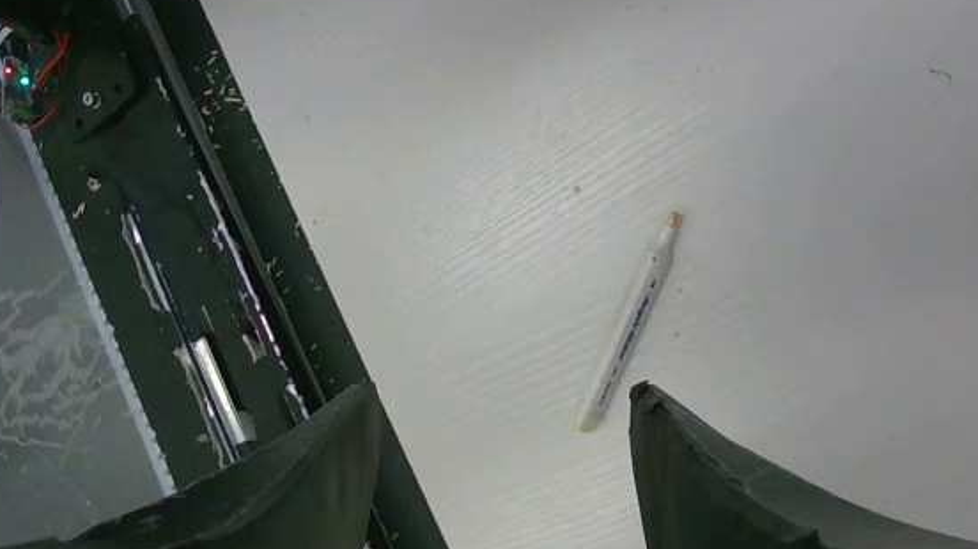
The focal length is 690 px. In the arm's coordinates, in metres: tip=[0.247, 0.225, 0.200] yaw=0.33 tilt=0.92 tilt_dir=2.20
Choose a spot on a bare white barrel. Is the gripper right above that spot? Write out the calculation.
Bare white barrel: pixel (631, 323)
Spot straight below the gripper: (650, 342)
Gap right in the image ≈ -0.008 m
Gap up in the image ≈ 0.009 m
Image right, in the arm's axes = (cos(yaw), sin(yaw)) = (cos(0.33), sin(0.33)) = (0.946, 0.324)
Image up, in the arm's axes = (-sin(yaw), cos(yaw)) = (-0.324, 0.946)
Move = gap right × image right + gap up × image up = -0.008 × (0.946, 0.324) + 0.009 × (-0.324, 0.946) = (-0.010, 0.006) m
Target = tip + move = (0.247, 0.225) + (-0.010, 0.006) = (0.237, 0.231) m
Length of the move = √((-0.010)² + 0.006²) = 0.012 m
Lined up (within 0.02 m)? 0.012 < 0.02, so yes
